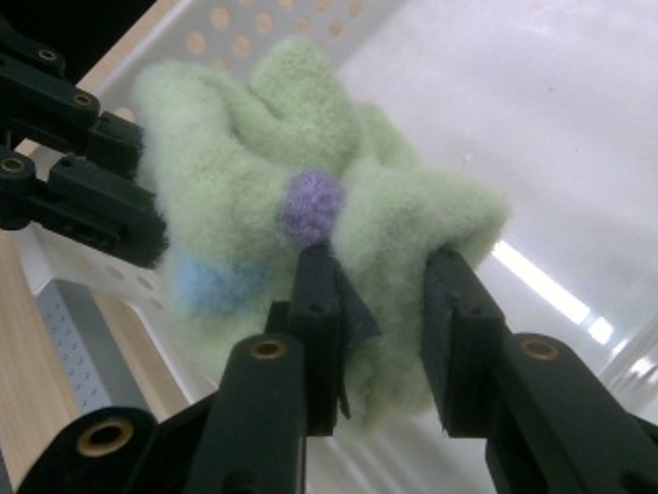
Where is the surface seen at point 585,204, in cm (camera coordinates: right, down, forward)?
(10.1, -1.7, 17.4)

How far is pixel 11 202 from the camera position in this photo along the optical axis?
11.6 cm

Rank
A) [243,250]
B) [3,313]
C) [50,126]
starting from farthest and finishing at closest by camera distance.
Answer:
1. [3,313]
2. [50,126]
3. [243,250]

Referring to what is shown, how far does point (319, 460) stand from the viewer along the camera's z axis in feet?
0.581

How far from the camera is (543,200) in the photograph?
0.595 ft

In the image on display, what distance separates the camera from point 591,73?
193 mm

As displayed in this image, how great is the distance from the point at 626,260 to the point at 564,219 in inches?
1.03

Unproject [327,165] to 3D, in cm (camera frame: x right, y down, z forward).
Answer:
(0.0, -1.8, 9.8)

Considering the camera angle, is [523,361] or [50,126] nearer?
[523,361]

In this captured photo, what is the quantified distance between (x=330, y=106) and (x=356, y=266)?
0.040 metres

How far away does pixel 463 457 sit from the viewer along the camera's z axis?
6.24 inches

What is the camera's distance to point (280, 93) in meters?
0.104

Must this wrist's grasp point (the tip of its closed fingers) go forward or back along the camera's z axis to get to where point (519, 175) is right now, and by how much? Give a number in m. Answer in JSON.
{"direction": "forward", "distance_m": 0.077}

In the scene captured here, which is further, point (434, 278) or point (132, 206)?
point (132, 206)

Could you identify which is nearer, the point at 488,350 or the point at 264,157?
the point at 488,350

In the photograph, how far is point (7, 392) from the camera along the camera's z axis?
0.258 meters

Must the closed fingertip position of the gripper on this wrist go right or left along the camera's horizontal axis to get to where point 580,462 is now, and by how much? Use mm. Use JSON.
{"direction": "right", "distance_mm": 16}

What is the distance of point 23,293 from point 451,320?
0.304m

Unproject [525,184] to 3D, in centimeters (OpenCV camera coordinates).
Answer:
(8.3, -2.7, 18.7)

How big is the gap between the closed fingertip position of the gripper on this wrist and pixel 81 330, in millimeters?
95

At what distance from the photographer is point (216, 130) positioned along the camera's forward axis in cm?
9.6

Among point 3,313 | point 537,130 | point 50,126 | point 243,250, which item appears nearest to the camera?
point 243,250

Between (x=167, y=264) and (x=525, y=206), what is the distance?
0.471ft

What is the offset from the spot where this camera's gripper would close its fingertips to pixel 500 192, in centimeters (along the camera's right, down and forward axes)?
(6.3, -3.0, 7.7)

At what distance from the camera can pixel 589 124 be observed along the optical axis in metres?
0.186

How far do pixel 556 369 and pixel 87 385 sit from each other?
12.3 cm

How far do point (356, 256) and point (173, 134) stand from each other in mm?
50
